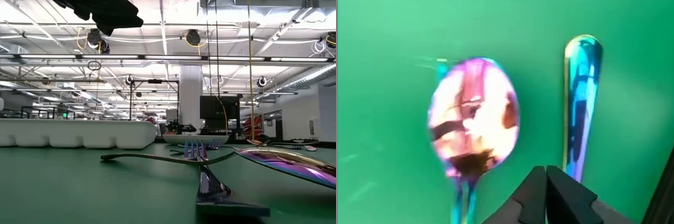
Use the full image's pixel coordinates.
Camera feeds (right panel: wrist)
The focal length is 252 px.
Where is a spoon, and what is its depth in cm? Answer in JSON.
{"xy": [473, 125], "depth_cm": 12.1}
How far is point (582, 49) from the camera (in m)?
0.135
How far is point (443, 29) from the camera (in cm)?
12.9
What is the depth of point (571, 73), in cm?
13.7
